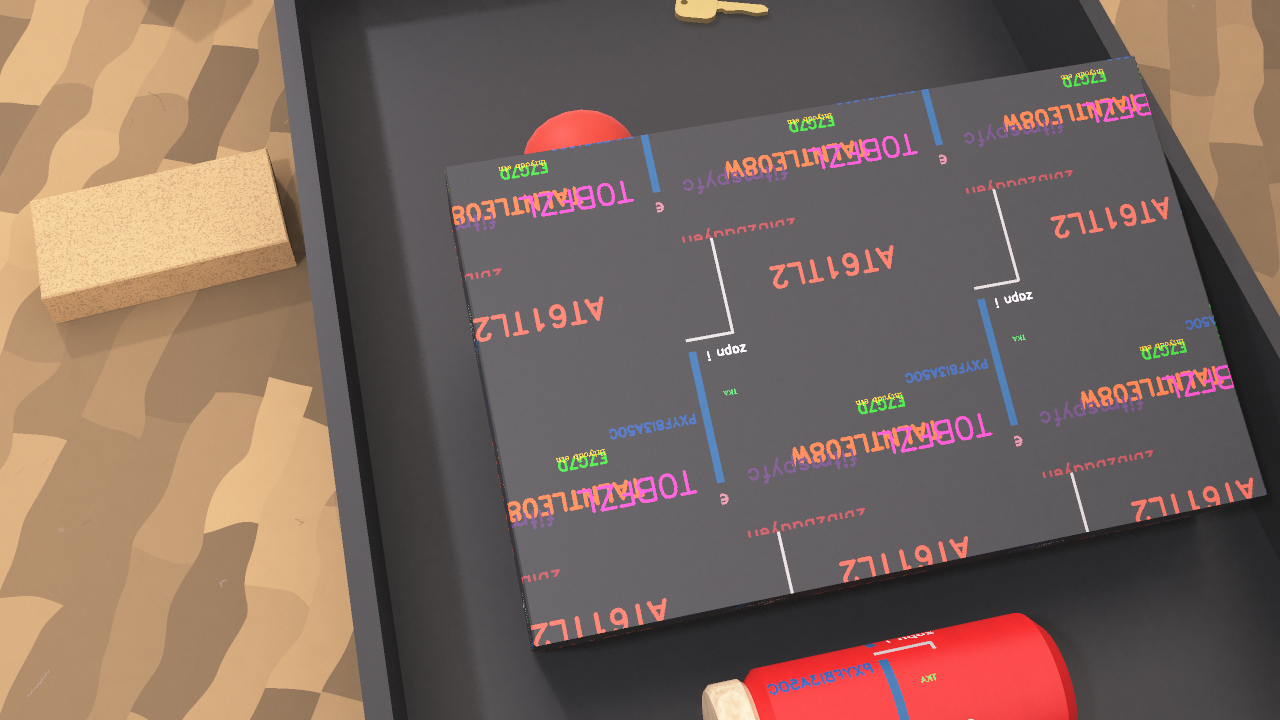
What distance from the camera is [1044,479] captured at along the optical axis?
57.8cm

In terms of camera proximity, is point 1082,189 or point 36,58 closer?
point 1082,189

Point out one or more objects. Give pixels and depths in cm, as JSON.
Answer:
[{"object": "key", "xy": [712, 7], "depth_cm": 81.4}]

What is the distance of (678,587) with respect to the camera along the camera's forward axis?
555mm

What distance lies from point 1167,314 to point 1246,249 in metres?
0.164

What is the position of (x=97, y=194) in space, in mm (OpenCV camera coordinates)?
(-267, -82, 715)

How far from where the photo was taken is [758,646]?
1.999 ft

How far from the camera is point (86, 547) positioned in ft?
2.080

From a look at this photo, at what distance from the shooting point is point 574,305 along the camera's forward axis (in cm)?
57.7

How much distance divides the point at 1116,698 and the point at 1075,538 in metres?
0.067

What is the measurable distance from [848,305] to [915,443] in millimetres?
62

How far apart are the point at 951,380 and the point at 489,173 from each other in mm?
204

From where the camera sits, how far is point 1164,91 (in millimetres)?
792

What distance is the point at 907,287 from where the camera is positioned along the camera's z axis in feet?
1.941

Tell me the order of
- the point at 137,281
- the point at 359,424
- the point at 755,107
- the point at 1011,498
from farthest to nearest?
1. the point at 755,107
2. the point at 137,281
3. the point at 359,424
4. the point at 1011,498

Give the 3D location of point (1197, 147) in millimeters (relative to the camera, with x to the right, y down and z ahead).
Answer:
(296, -113, 770)

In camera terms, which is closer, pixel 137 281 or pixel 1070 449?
pixel 1070 449

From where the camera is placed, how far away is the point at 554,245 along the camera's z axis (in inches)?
22.94
